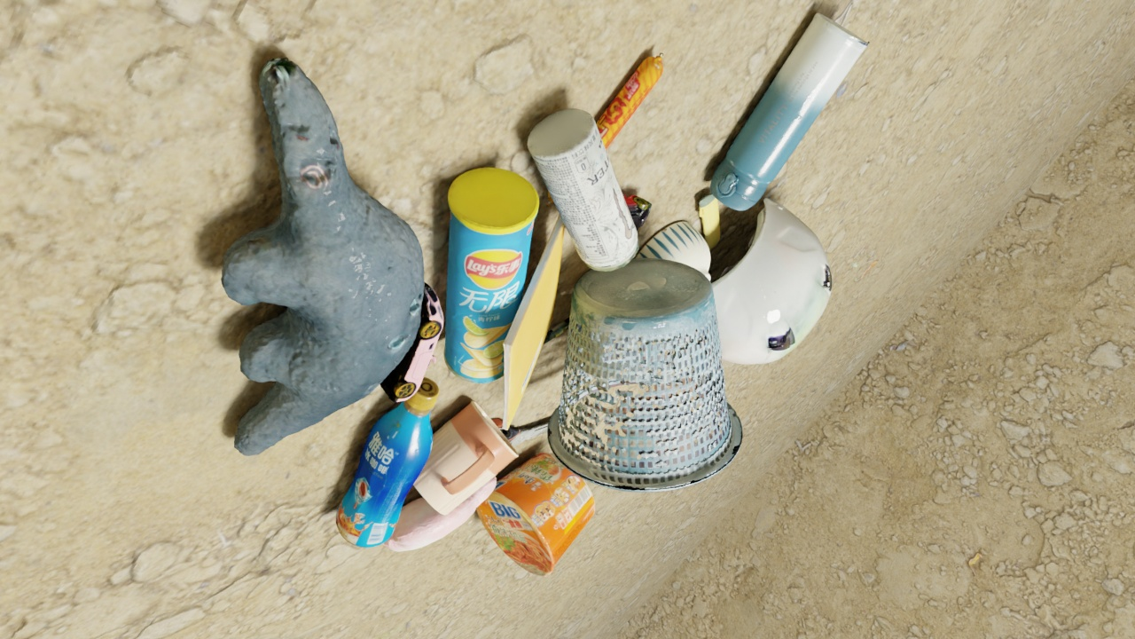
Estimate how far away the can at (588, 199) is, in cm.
70.1
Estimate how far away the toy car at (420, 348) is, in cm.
71.2
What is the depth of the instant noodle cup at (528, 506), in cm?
115.1
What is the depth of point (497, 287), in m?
0.678
